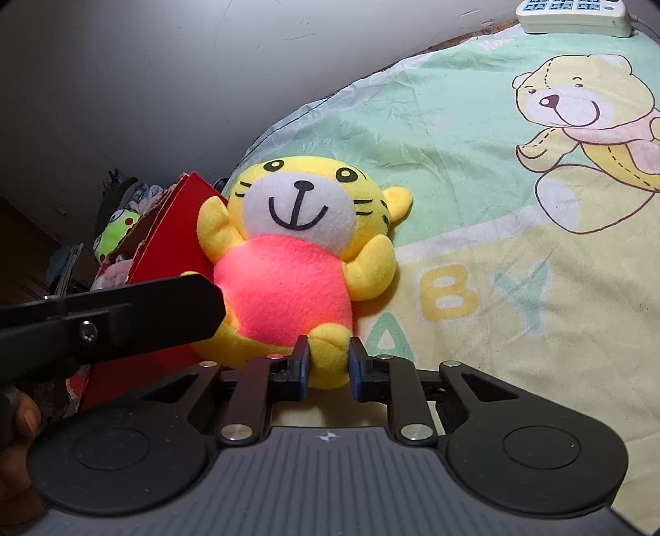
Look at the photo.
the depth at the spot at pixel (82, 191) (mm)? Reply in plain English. The distance between the lens and the spot at pixel (82, 191) is 1069 millimetres.
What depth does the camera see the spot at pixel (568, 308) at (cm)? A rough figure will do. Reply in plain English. The range from the camera to the spot at pixel (568, 308) is 12 centimetres.
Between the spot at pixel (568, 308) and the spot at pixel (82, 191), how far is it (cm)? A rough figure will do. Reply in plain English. Straight-line distance, the spot at pixel (82, 191) to the spot at pixel (568, 308): 164 centimetres.
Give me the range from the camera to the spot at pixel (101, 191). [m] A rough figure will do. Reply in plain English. From the lens, the spot at pixel (101, 191) is about 1.04 metres away.
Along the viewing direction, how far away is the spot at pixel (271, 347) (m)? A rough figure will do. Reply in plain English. Relative to the camera, the spot at pixel (271, 347) sits at a depth of 0.17 metres.
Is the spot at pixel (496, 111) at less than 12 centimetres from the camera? No
